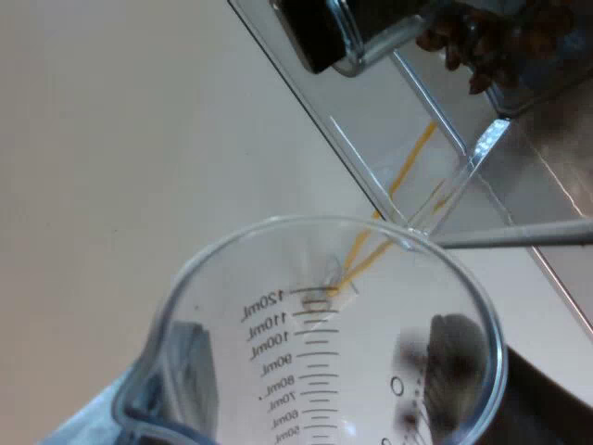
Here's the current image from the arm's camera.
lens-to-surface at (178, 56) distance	78 cm
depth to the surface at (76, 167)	73 cm
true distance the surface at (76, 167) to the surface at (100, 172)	3 cm
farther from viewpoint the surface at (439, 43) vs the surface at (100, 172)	the surface at (100, 172)
